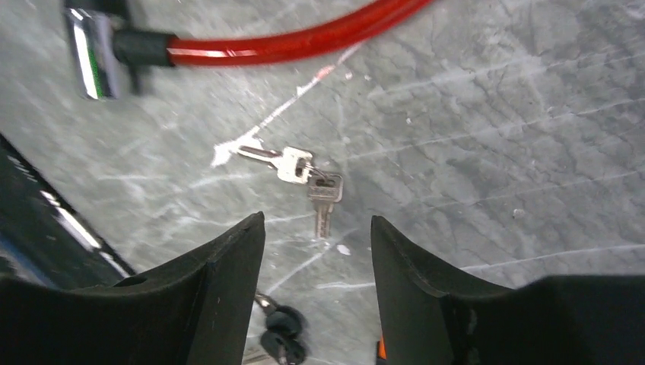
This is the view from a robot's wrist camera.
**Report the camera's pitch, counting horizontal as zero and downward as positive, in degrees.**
67

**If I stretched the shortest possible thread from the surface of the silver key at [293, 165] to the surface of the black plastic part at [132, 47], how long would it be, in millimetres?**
51

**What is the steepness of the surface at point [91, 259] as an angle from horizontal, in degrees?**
1

